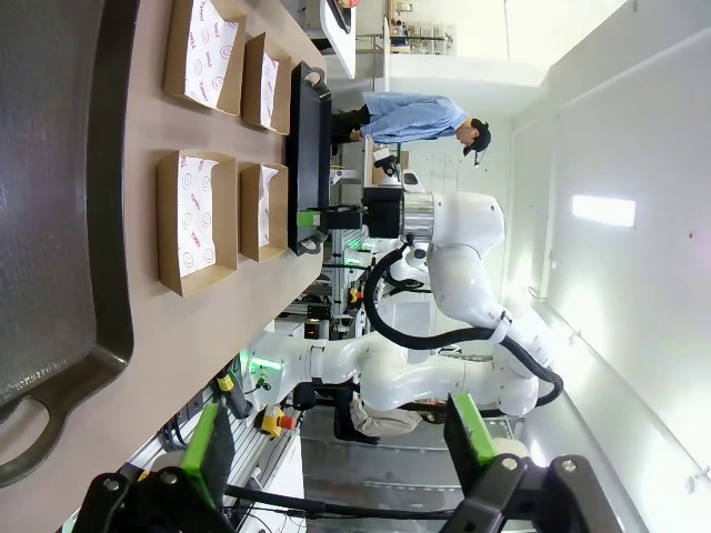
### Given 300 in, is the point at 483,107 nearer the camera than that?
Yes

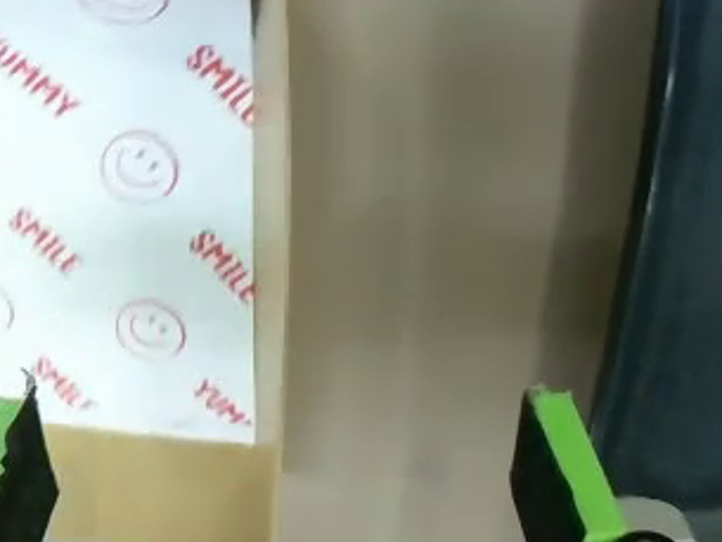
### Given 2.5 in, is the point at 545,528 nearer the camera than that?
No

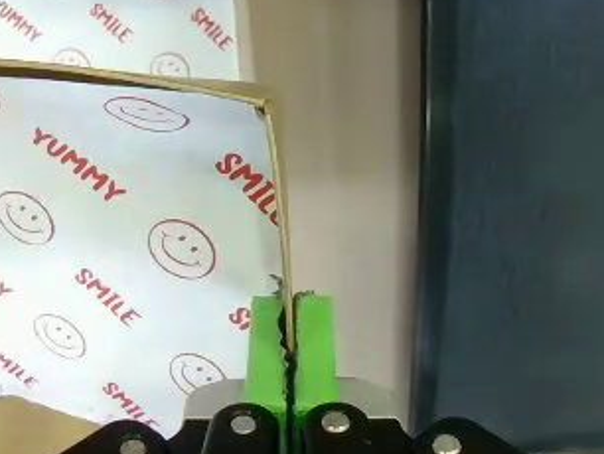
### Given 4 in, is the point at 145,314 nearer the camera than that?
No

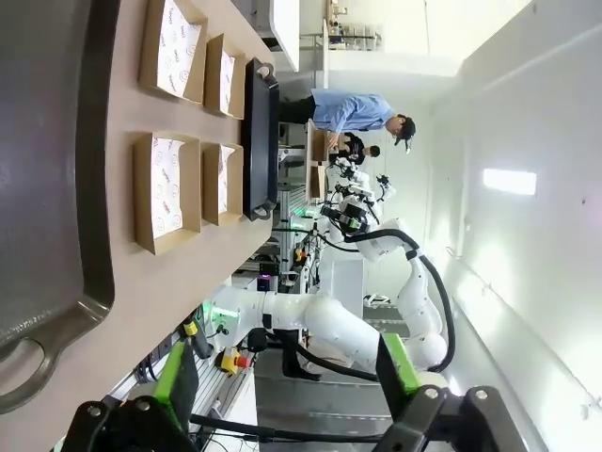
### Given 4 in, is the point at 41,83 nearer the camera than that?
No

